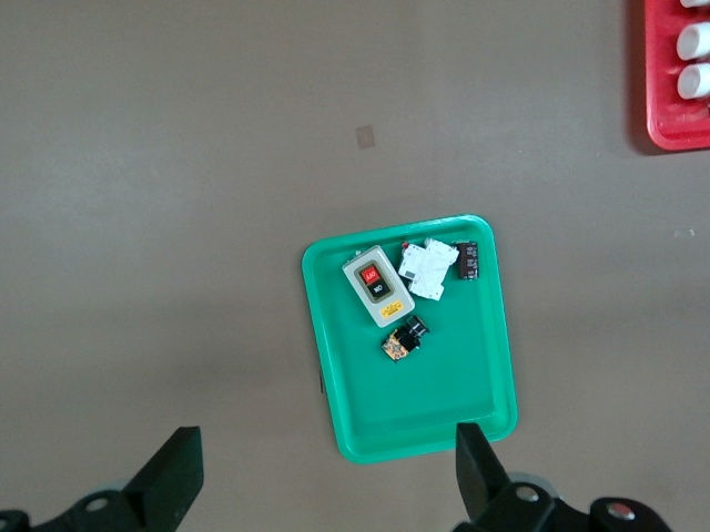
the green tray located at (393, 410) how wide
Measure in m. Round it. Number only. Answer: 0.26
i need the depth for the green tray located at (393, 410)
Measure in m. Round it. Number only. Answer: 0.64
